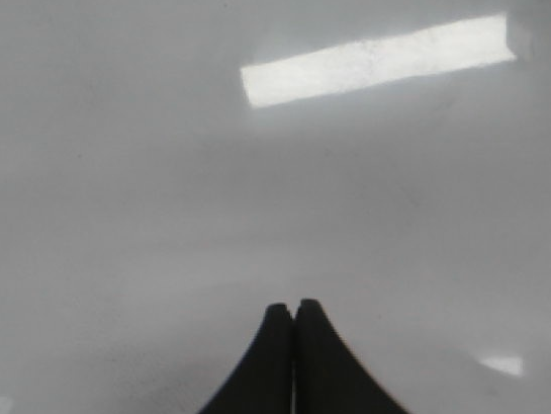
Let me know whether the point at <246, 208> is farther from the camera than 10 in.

No

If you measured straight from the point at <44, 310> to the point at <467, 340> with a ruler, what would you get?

From the point at <44, 310> to the point at <467, 340> it is 14.4 cm.

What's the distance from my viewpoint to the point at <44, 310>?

The estimated depth of the point at <44, 310> from the camera is 18.1 cm.

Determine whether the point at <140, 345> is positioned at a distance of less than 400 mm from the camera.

Yes

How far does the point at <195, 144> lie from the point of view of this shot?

From the viewpoint of this photo, the point at <195, 144> is 17.8 cm away.

